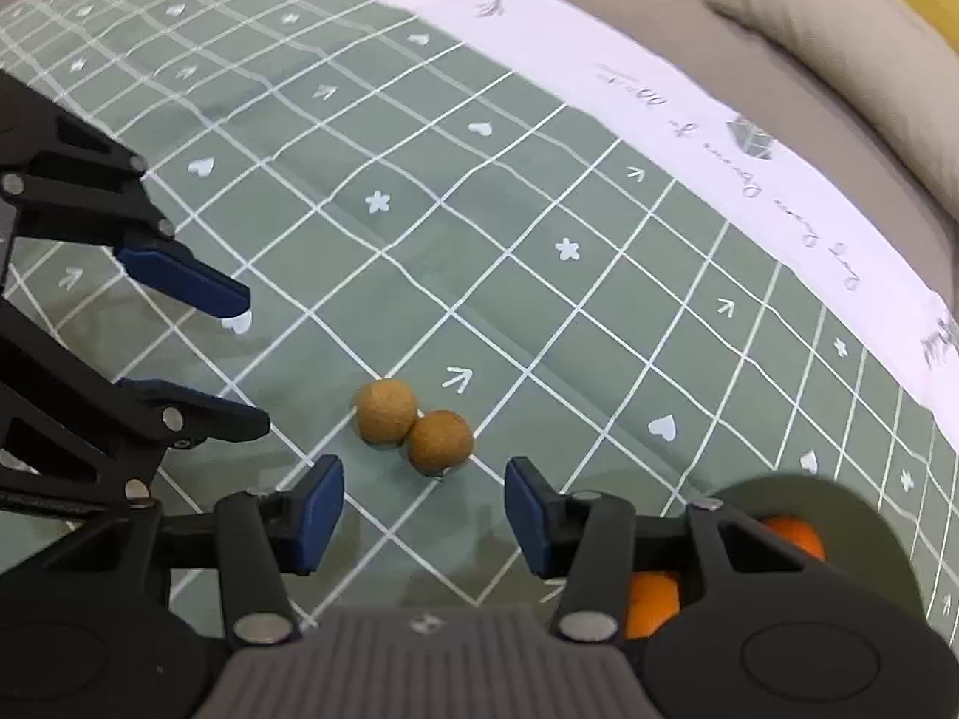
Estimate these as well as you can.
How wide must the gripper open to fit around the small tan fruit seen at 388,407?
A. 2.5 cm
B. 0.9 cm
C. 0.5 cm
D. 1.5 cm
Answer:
A
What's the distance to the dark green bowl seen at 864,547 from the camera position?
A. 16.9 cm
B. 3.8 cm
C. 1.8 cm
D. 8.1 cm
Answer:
A
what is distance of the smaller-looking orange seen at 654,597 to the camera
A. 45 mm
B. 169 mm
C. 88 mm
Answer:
B
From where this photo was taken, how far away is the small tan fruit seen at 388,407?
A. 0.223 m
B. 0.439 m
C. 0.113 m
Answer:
A
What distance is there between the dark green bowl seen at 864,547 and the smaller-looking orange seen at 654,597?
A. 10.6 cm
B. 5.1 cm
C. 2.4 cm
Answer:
A
